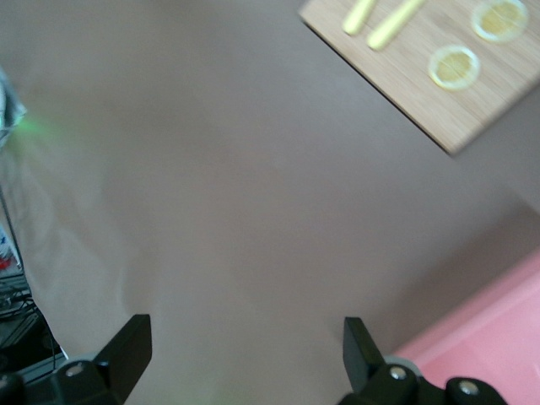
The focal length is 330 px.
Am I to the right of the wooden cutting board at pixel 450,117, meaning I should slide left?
No.
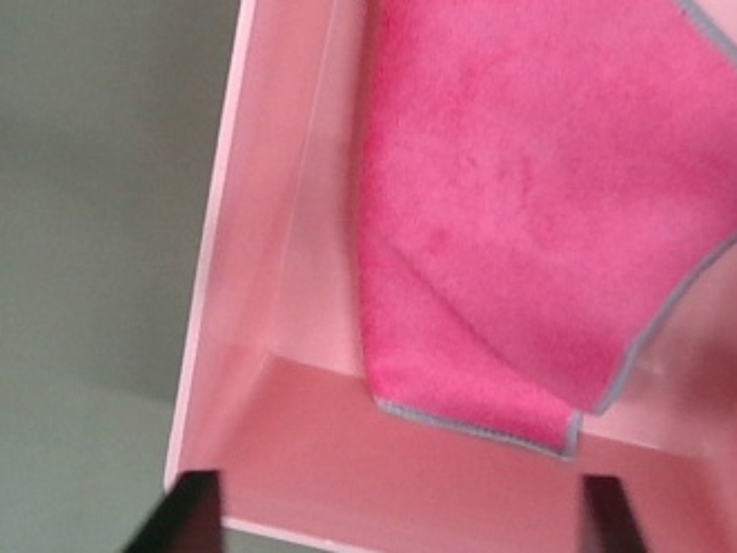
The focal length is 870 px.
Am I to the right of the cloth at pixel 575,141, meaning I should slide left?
No.
